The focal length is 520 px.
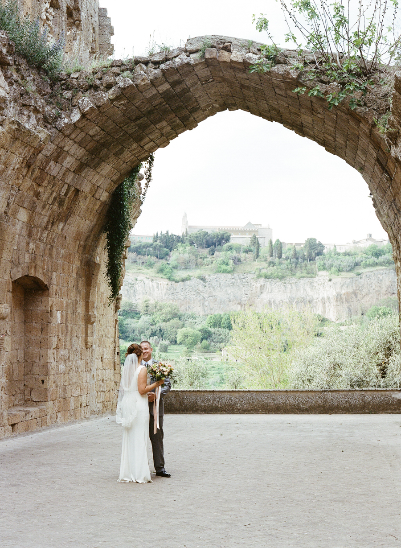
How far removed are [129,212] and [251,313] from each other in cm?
2658

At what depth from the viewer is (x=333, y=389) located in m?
12.2

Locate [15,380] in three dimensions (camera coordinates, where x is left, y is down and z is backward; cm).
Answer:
(336, 192, -940)

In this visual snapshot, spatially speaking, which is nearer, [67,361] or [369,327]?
[67,361]

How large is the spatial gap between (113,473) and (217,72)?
6833mm

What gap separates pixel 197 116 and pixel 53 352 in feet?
18.4

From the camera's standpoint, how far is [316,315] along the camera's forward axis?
170 ft

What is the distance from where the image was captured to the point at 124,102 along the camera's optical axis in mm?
9055

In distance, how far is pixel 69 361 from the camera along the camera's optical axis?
10641mm

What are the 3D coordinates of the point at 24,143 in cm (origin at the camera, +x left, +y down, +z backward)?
(279, -207, -823)

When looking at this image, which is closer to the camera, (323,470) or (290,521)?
(290,521)

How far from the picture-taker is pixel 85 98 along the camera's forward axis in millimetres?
8828

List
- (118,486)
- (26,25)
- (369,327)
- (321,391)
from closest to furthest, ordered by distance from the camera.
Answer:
1. (118,486)
2. (26,25)
3. (321,391)
4. (369,327)

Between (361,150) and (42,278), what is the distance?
619cm

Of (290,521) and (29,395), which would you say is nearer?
(290,521)

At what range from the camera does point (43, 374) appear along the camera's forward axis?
9.70 meters

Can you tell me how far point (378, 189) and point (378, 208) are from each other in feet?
2.08

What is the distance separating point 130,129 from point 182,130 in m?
1.50

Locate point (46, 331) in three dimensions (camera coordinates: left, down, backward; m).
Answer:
(2.93, 1.09, -9.84)

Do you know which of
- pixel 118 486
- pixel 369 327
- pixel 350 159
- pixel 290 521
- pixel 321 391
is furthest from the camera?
pixel 369 327

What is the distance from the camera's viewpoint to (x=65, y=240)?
34.4 ft

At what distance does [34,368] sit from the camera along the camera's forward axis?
9.72m

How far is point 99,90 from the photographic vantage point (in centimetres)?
890
